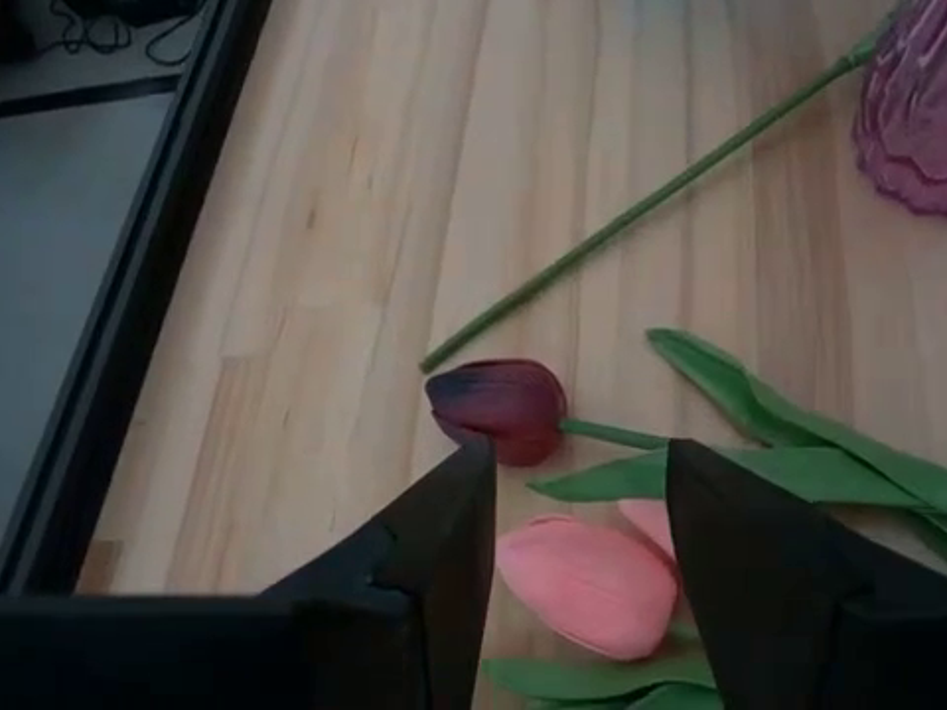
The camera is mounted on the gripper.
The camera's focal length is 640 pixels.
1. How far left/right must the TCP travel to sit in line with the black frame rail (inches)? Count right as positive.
-7.1
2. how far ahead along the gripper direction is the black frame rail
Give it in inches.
6.5
